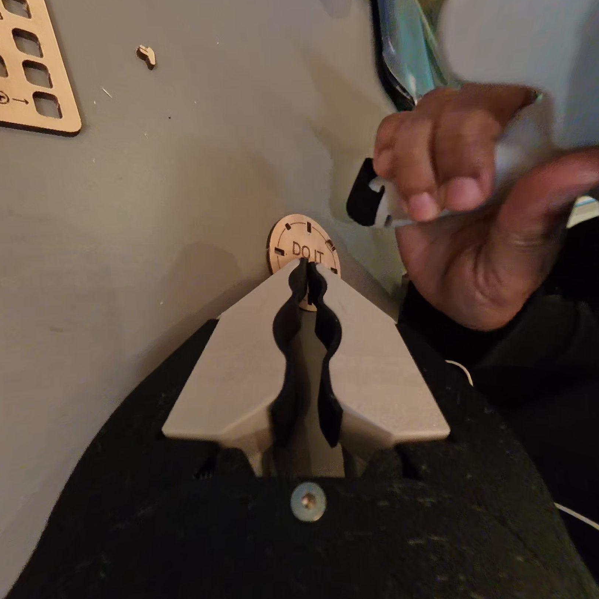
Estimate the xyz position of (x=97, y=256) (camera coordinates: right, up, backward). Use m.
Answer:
(-0.063, 0.013, -0.097)

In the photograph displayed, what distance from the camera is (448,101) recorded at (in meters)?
0.11

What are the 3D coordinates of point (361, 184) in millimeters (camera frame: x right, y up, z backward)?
(33, 61, -156)

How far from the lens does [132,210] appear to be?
0.351 ft

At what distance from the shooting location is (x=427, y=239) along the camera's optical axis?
0.531 ft

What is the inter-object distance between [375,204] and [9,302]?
14.5cm

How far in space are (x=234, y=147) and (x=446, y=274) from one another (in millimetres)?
125

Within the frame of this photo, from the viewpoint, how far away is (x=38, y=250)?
0.287ft

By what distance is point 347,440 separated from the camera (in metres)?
0.07

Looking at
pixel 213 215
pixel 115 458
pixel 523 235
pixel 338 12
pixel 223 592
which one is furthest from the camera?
pixel 338 12

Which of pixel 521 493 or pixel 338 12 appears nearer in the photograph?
pixel 521 493

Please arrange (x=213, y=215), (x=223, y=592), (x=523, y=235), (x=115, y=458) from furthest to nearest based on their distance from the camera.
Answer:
(x=213, y=215), (x=523, y=235), (x=115, y=458), (x=223, y=592)

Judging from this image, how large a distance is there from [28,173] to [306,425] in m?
0.14

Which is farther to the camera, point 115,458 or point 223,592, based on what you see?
point 115,458

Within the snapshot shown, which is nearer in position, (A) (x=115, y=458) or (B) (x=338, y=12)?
(A) (x=115, y=458)

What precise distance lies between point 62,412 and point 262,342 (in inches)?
2.23

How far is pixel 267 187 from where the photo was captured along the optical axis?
0.15m

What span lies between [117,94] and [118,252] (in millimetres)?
59

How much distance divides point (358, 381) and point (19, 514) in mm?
89

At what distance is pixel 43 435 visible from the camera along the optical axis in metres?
0.08

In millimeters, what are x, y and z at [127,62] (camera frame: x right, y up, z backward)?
(-64, 89, -114)

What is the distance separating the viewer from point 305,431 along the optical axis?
0.14 m

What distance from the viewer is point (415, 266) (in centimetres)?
17.2
